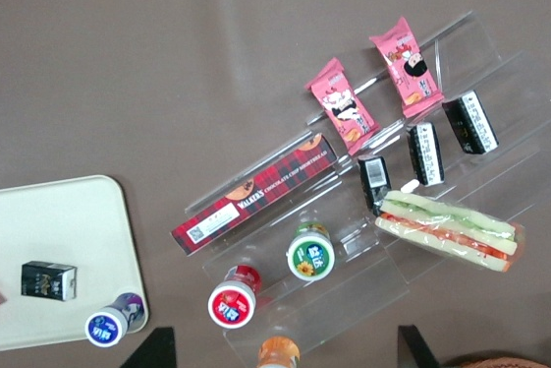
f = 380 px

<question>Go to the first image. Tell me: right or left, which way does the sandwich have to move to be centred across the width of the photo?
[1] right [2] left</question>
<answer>2</answer>
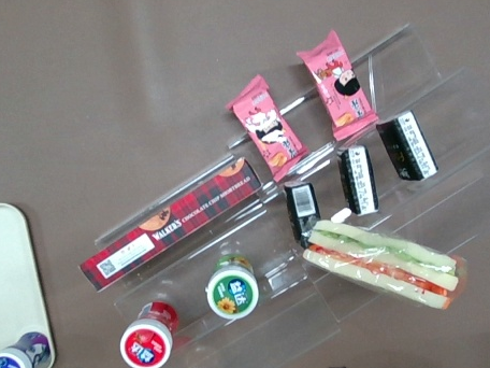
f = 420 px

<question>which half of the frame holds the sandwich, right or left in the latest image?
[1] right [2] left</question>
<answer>1</answer>
